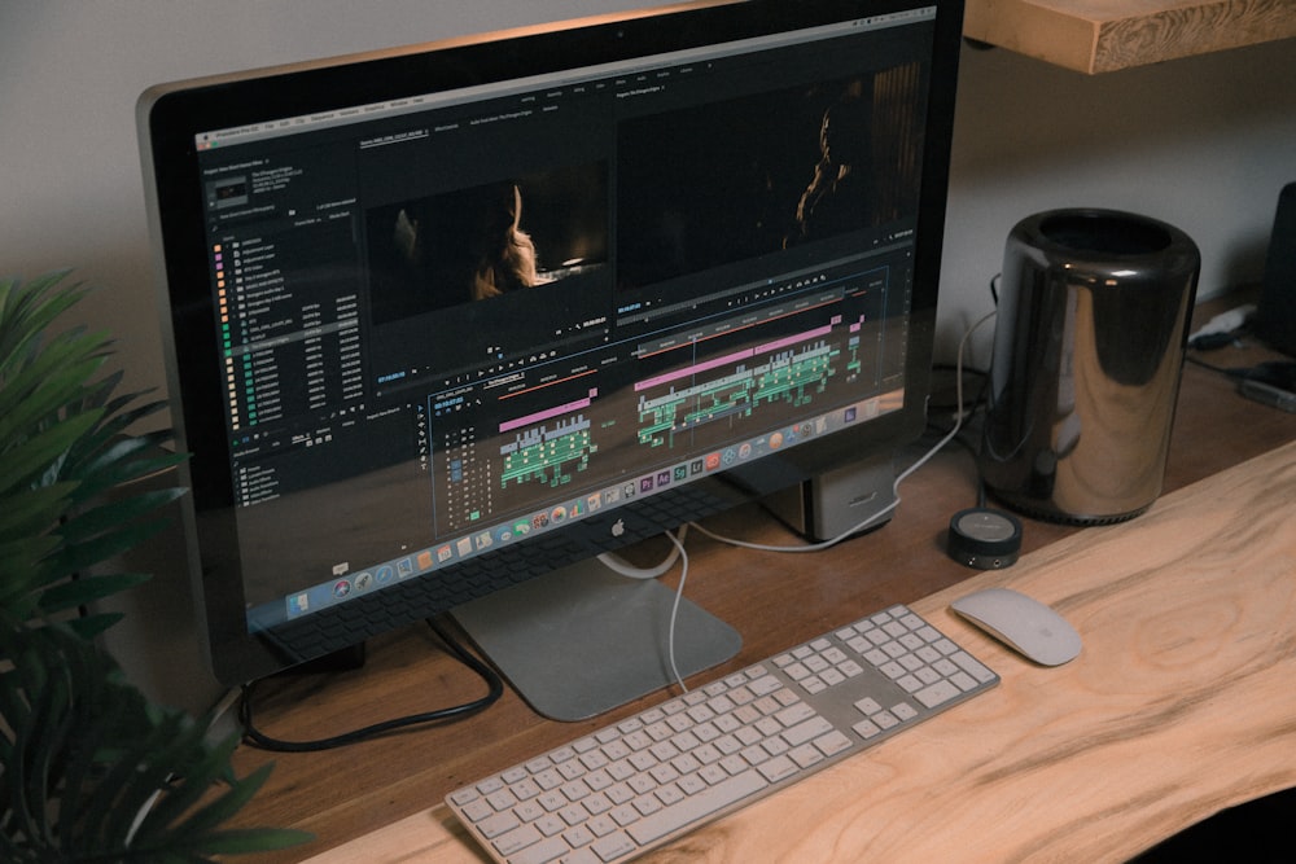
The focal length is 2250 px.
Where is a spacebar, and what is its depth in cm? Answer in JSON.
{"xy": [696, 807], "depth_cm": 154.1}
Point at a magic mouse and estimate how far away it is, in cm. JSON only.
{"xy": [1021, 625], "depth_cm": 173.5}
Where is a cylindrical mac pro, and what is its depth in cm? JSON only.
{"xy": [1086, 363], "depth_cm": 183.4}
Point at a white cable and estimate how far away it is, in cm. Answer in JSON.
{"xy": [894, 486], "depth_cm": 191.6}
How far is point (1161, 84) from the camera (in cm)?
224.9
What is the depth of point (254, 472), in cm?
149.6
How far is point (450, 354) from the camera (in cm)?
154.5
